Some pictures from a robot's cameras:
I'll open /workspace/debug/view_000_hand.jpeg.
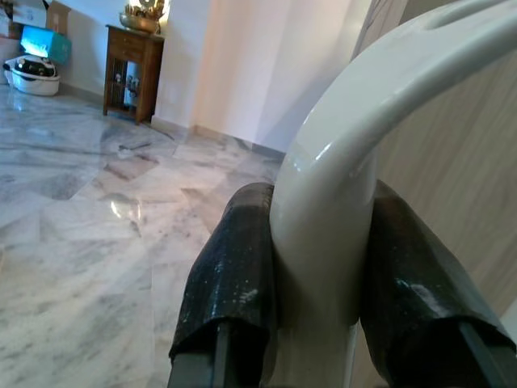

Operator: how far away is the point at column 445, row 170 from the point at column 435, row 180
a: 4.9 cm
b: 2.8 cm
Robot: b
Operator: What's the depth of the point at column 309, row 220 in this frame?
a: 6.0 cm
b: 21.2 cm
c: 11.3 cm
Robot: a
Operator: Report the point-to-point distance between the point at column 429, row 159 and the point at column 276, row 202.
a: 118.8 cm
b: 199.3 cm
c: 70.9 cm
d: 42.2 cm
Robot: c
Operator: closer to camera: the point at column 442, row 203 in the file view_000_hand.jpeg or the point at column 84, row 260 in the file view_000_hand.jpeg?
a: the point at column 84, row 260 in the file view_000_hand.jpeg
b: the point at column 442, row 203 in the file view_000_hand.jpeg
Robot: b
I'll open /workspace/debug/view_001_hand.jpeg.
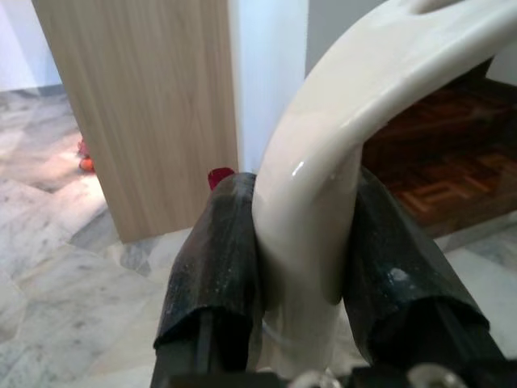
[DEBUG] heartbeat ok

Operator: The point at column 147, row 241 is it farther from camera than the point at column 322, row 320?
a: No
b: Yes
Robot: b
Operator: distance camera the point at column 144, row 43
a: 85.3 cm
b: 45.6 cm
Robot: a
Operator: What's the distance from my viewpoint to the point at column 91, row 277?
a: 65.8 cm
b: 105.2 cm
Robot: b
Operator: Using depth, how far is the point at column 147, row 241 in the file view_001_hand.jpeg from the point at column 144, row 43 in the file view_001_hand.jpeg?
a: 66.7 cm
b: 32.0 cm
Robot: a
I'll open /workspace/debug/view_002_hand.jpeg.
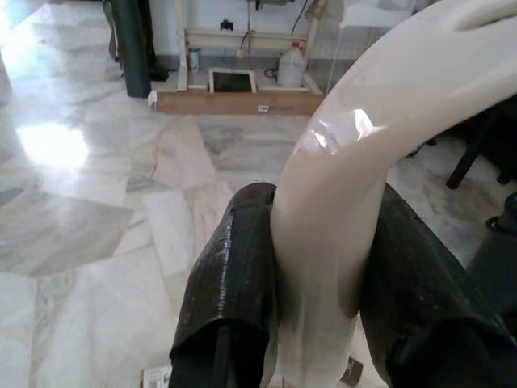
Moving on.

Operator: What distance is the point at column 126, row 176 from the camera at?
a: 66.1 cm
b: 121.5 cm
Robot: b
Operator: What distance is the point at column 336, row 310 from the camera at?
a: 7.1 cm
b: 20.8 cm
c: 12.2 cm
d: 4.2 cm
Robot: a
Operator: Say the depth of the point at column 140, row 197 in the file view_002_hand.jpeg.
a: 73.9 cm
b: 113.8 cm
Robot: b
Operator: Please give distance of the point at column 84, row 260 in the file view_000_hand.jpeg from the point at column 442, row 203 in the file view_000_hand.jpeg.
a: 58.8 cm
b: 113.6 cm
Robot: b
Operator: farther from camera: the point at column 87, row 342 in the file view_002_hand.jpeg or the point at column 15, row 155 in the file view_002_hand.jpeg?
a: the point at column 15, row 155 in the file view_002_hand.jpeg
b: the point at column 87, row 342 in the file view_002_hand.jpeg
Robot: a
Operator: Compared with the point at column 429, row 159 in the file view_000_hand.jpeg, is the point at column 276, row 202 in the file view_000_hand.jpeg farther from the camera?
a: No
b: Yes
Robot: a
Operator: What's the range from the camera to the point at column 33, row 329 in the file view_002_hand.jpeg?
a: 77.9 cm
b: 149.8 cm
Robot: a
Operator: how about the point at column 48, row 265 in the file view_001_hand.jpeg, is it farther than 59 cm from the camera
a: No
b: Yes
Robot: b
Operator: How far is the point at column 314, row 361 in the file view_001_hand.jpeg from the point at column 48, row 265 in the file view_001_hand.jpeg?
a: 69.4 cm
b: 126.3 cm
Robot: b
